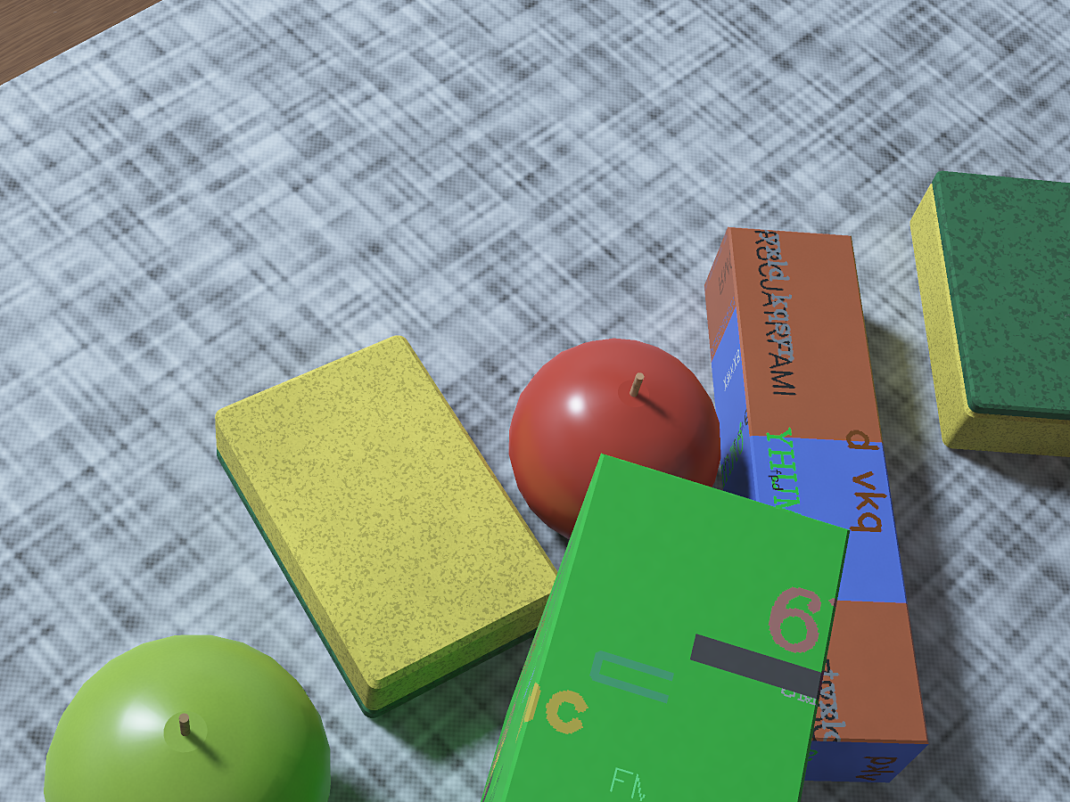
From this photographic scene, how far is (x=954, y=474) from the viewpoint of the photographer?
58.4cm

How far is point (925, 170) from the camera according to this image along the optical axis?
0.658m

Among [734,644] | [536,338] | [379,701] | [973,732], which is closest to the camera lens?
[734,644]

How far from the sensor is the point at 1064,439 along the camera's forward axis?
1.909 ft

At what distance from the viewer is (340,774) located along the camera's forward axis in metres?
0.496

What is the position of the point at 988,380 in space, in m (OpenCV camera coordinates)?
(0.158, -0.007, 0.568)

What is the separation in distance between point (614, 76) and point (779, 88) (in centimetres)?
6.9

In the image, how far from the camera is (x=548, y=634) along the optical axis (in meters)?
0.348

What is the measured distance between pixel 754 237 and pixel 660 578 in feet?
0.811

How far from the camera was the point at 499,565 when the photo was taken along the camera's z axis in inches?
20.03

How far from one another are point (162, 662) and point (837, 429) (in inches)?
9.18

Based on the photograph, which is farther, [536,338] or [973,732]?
[536,338]

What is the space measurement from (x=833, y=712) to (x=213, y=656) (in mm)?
184

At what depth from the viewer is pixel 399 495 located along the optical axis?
1.694 feet

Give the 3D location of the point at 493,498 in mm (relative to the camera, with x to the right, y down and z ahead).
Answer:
(-13, 31, 521)

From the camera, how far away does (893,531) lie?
524mm

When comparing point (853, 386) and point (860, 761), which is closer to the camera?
point (860, 761)
